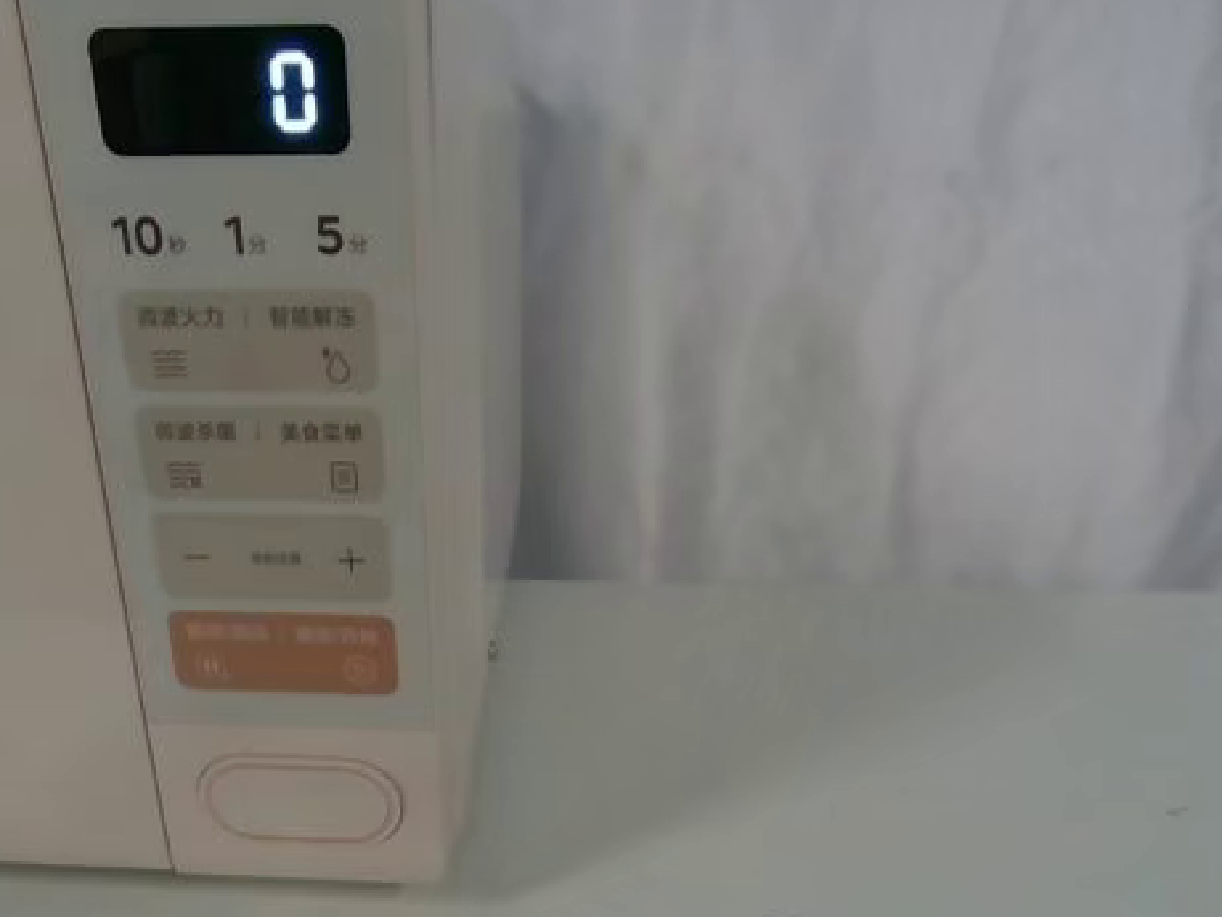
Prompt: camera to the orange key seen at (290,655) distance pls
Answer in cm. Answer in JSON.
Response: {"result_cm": 27.0}

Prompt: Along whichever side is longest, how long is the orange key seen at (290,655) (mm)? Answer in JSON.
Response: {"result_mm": 58}

